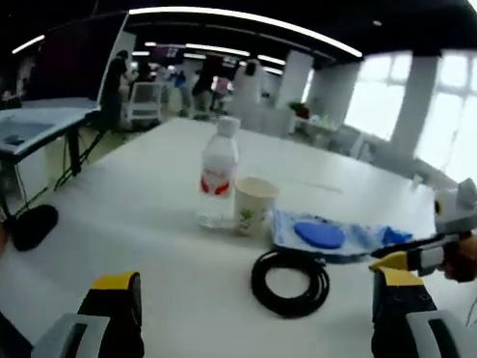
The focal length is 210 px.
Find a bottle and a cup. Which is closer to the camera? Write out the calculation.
Bottle: pixel (222, 155), depth ≈ 28.6 cm
Cup: pixel (255, 194), depth ≈ 32.5 cm
Depths: 28.6 < 32.5
Closer to the camera: bottle
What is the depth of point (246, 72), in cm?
251.9
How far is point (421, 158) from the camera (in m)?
2.090
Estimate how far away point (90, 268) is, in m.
0.186
